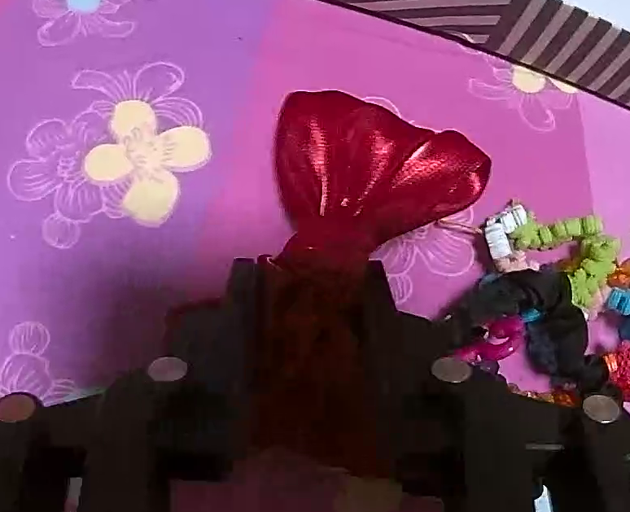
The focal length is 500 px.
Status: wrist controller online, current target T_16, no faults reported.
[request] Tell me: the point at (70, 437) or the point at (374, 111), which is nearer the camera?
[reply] point at (70, 437)
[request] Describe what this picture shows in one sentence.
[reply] A dark gripper is at a shiny red piece of gathered fabric over a floral cloth, with a pile of colorful beaded bands and hair ties to the right.
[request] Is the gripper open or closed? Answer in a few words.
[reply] Partly open, around red fabric.
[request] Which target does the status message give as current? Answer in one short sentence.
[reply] The current target is T_16.
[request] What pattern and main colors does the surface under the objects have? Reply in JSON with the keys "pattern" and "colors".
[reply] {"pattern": "flowers", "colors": ["pink", "purple"]}
